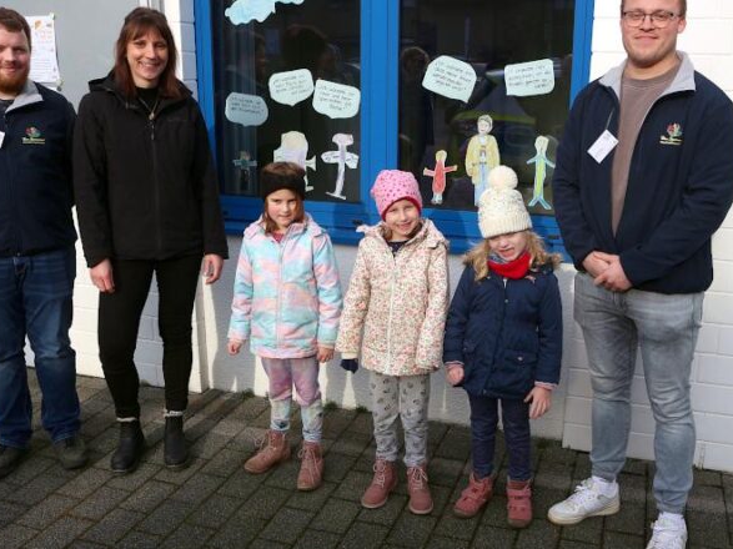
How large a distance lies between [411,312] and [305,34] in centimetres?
176

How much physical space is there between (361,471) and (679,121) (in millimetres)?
2105

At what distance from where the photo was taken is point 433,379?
4.18m

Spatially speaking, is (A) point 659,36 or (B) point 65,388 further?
(B) point 65,388

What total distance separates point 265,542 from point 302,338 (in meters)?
0.86

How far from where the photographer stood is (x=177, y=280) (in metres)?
3.72

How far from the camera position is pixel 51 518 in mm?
3421

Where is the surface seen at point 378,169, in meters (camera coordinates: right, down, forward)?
(0.07, -0.55, 4.11)

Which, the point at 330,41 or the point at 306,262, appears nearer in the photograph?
the point at 306,262

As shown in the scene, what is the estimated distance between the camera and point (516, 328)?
3.08m

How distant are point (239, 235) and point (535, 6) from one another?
1965 mm

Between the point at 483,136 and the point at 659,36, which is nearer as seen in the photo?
the point at 659,36

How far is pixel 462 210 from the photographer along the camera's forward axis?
13.2ft

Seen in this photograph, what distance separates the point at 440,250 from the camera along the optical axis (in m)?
3.27

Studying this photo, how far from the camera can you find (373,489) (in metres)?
3.47

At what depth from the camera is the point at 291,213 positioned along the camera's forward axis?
11.3ft

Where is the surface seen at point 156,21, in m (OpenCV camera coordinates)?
(-0.89, -1.08, 3.44)

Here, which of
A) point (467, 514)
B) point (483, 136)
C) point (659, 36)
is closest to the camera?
point (659, 36)

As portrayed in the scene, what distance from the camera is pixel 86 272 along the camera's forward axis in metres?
4.71

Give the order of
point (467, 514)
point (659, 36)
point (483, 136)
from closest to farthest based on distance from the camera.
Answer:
point (659, 36)
point (467, 514)
point (483, 136)

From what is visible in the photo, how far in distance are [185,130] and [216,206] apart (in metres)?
0.37

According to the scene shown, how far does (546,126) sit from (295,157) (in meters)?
1.38

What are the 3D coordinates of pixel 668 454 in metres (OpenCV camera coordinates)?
(1.17, 0.70, 3.02)
